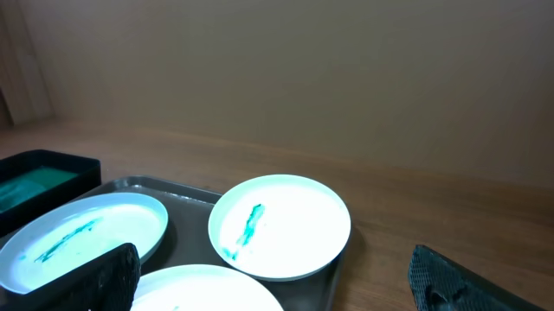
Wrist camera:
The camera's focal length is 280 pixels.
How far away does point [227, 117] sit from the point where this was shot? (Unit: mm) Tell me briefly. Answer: The camera sees point [227, 117] at a depth of 683 mm.
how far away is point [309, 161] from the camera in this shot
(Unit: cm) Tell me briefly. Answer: The z-distance from the camera to point [309, 161] is 60.1 cm.
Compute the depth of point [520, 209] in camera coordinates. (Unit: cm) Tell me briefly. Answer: Point [520, 209] lies at roughly 45.2 cm from the camera.
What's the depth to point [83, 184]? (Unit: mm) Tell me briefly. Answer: The camera sees point [83, 184] at a depth of 458 mm.
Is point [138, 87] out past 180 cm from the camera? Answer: Nope.
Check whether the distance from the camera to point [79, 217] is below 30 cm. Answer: Nope.
